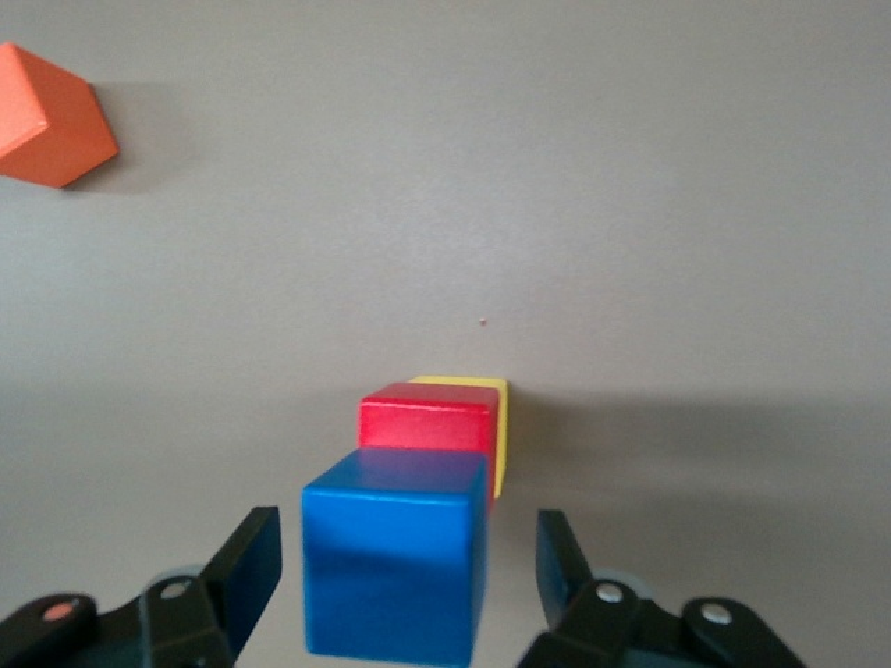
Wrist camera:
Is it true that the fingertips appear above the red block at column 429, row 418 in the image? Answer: no
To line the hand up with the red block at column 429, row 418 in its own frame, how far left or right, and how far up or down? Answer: 0.4 cm right, 2.7 cm up
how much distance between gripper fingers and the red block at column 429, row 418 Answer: 4.3 cm
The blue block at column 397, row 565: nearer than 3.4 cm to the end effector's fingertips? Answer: yes
